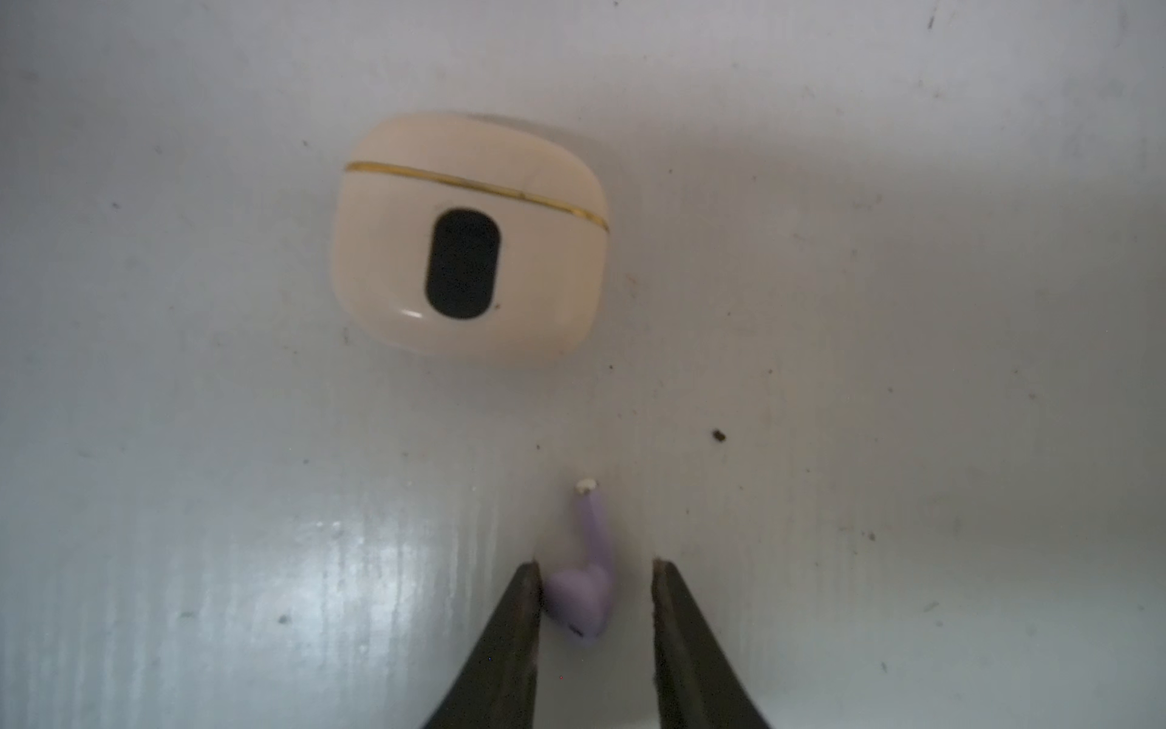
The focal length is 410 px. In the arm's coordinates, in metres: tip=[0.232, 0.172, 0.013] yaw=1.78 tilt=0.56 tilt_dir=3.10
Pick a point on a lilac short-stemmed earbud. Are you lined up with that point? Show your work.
Lilac short-stemmed earbud: at (586, 580)
Spot straight below the gripper: (593, 584)
Offset right in the picture ≈ -0.002 m
Offset up in the picture ≈ 0.000 m
Picture right, in the arm's axes = (cos(yaw), sin(yaw)) = (cos(1.78), sin(1.78)) = (-0.208, 0.978)
Picture up, in the arm's axes = (-sin(yaw), cos(yaw)) = (-0.978, -0.208)
Move = offset right × picture right + offset up × picture up = -0.002 × (-0.208, 0.978) + 0.000 × (-0.978, -0.208) = (0.000, -0.002) m
Goal = tip + move = (0.232, 0.172) + (0.000, -0.002) = (0.232, 0.170) m
Distance to move = √(0.000² + (-0.002)²) = 0.002 m
Lined up (within 0.02 m)? 0.002 < 0.02, so yes
